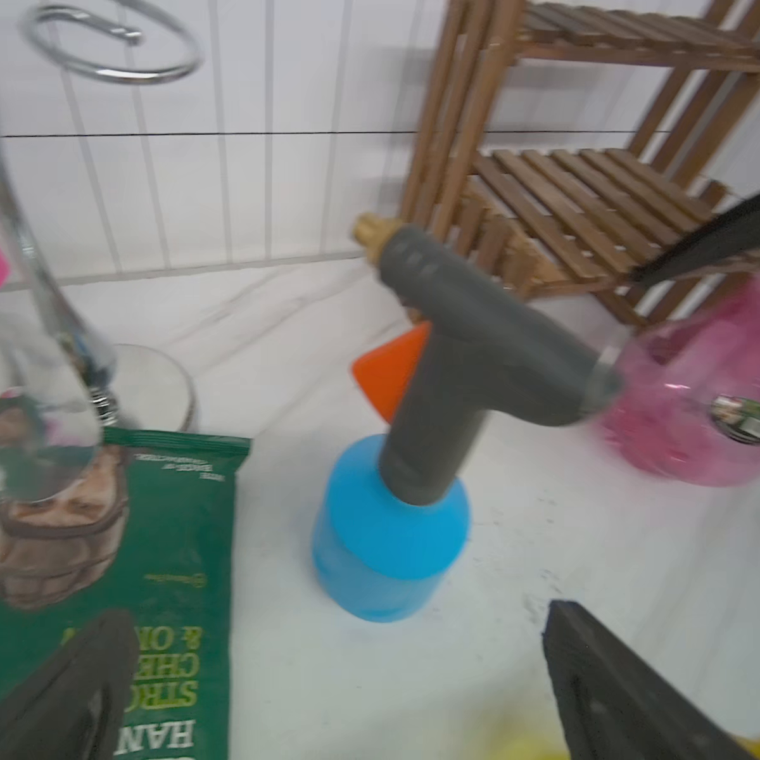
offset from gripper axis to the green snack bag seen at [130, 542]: Left 12 centimetres and down 11 centimetres.
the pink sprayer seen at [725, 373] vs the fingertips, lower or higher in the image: Higher.
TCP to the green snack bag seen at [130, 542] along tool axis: 13 centimetres.
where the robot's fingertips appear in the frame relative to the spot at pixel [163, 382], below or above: Below.
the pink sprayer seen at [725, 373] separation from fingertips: 39 centimetres.
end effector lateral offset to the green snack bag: Left 12 centimetres.
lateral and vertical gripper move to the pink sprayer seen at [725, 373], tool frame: Right 31 centimetres and down 5 centimetres.
